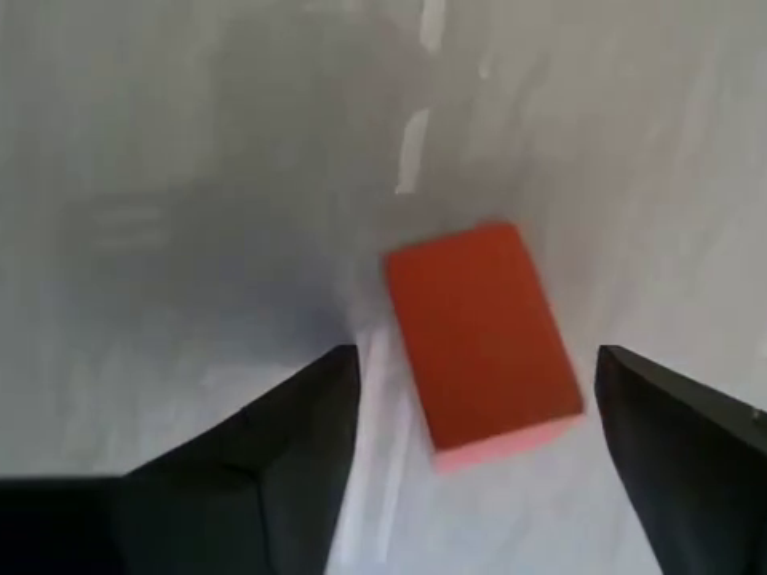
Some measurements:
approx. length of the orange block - 1.8 in.
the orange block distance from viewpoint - 4.1 in.
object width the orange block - 1.2 in.
